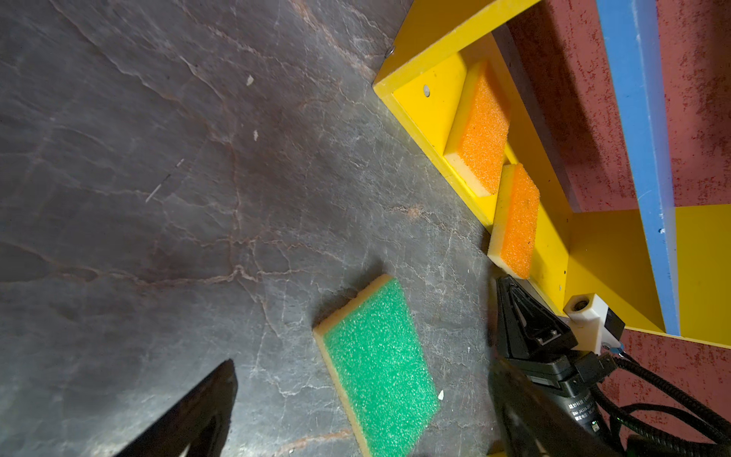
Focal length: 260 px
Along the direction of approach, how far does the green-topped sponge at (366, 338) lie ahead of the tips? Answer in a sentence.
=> In the pointing direction, the distance still to close between the jaws and the green-topped sponge at (366, 338) is 6.1 centimeters.
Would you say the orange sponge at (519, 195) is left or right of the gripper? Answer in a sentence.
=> In this image, the orange sponge at (519, 195) sits on the gripper's right.
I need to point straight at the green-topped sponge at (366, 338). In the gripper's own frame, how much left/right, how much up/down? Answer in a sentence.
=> In the gripper frame, pointing the fingers straight at the green-topped sponge at (366, 338) calls for a shift of 0.4 centimeters to the right and 5.2 centimeters down.
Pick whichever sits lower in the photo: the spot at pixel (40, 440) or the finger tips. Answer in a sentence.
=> The spot at pixel (40, 440) is lower in the photo.
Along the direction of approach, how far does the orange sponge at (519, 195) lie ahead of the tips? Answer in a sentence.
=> The along-axis distance from the fingertips to the orange sponge at (519, 195) works out to 22.8 centimeters.
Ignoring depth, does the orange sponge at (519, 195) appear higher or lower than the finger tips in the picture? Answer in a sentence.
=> In the picture, the orange sponge at (519, 195) appears higher than the finger tips.
